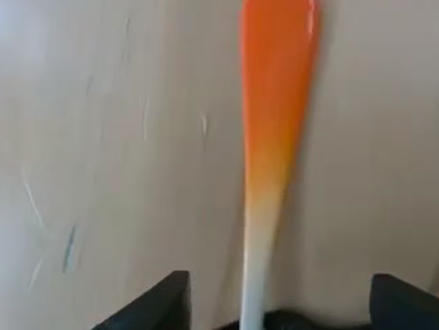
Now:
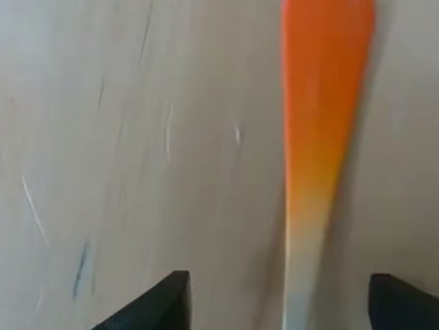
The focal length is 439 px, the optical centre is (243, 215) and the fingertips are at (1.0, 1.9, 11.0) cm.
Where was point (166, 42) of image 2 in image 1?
[144, 42]
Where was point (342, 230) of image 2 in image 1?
[295, 214]
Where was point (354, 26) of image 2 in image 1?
[302, 31]
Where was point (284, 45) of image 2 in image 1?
[243, 45]
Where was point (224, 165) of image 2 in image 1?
[194, 152]
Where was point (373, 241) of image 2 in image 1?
[325, 225]
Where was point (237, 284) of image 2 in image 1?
[207, 262]
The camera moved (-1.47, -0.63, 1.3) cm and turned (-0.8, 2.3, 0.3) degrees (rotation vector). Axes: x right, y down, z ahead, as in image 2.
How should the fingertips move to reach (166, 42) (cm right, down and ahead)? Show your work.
Match in image 1: (144, 42)
Lens distortion: small
Corrected for the turn = (144, 42) rotated by (0.8, -2.3, -0.3) degrees = (124, 34)
Shift in x = 124 − 166 = -42 px
Pixels from centre = 124 − 243 = -119 px
Depth = (focal length × move right − pixels from centre × move ahead) / shift = (439 × (-1.47) − (-119) × 1.3) / (-42) = (-645.33 − (-154.7)) / (-42) = -490.63 / (-42) = 11.7 cm
Right of the camera = (x − centre x) × depth / focal length = (166 − 243) × 11.7 / 439 = -2.1 cm
Down from the camera = (y − centre y) × depth / focal length = (42 − 215) × 11.7 / 439 = -4.6 cm
From the fingertips = (right, down, depth) − fingertips = (-2.1, -4.6, 11.7) − (1.0, 1.9, 11.0) = (-3.1, -6.5, 0.7) cm
Would closing now pinch that exact spot? no
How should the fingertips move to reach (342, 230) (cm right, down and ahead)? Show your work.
Match in image 1: (295, 214)
Lens distortion: small
Corrected for the turn = (295, 214) rotated by (0.8, -2.3, -0.3) degrees = (277, 208)
Shift in x = 277 − 342 = -65 px
Pixels from centre = 277 − 243 = 34 px
Depth = (focal length × move right − pixels from centre × move ahead) / shift = (439 × (-1.47) − 34 × 1.3) / (-65) = (-645.33 − 44.2) / (-65) = -689.53 / (-65) = 10.6 cm
Right of the camera = (x − centre x) × depth / focal length = (342 − 243) × 10.6 / 439 = 2.4 cm
Down from the camera = (y − centre y) × depth / focal length = (230 − 215) × 10.6 / 439 = 0.4 cm
From the fingertips = (right, down, depth) − fingertips = (2.4, 0.4, 10.6) − (1.0, 1.9, 11.0) = (1.4, -1.5, -0.4) cm
Would closing now pinch that exact spot? maybe
